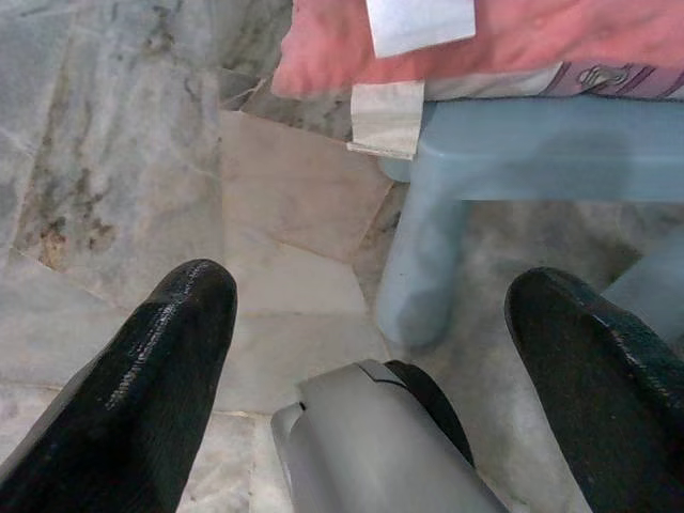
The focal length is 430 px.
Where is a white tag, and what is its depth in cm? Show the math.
Pixel: (404, 26)
Edge pixels: (371, 28), (475, 28)
Size in pixels = 475 - 371 = 104 px
Real size: about 5.1 cm
Depth = focal length * real size / size in pixels = 430 * 5.1 / 104 = 21.1 cm
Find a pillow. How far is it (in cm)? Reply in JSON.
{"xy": [590, 42], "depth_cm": 24.8}
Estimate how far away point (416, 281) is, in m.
0.438
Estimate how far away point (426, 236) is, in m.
0.377
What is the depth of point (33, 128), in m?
0.803
